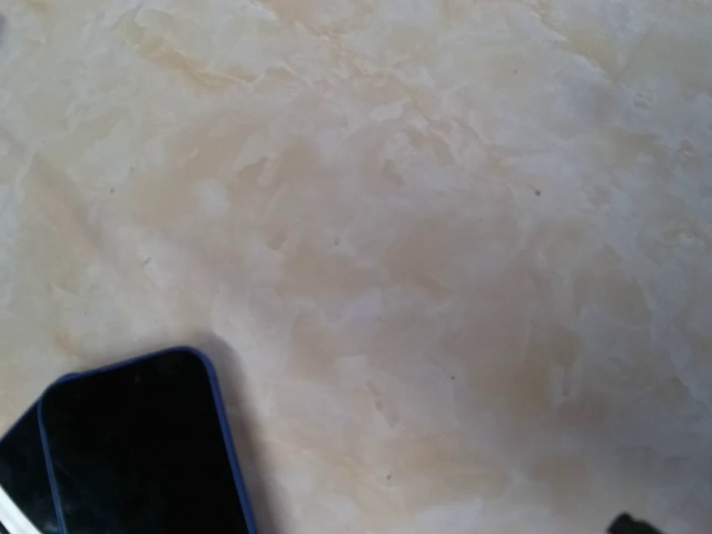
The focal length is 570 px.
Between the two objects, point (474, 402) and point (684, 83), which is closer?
point (474, 402)

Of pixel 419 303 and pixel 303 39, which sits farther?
pixel 303 39

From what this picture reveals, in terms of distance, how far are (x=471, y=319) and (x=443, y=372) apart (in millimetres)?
22

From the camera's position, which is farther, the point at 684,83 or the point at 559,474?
the point at 684,83

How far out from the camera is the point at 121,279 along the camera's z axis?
220 millimetres

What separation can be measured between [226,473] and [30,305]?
11.3 cm

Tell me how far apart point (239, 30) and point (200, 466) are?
0.610 feet

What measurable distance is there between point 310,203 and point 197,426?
0.095 m

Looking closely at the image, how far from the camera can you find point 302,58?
239mm

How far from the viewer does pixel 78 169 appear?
0.233 metres

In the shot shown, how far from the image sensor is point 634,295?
0.678 ft

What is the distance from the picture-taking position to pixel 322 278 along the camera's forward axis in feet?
0.707

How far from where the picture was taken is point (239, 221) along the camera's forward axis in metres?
0.223

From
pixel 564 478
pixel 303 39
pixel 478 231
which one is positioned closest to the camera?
pixel 564 478

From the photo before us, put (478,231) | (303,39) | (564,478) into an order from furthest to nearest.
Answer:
(303,39) > (478,231) > (564,478)

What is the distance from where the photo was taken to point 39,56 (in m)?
0.250

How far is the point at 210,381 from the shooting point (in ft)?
0.639

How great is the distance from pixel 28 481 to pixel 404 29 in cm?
24.2

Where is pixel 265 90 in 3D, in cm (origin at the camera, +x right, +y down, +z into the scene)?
(-3.7, -7.6, 23.6)

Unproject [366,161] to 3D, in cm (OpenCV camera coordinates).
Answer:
(0.6, -4.2, 22.6)

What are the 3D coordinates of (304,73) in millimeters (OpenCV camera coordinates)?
(-20, -83, 237)

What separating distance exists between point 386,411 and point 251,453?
52mm

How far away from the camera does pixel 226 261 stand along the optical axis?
219mm
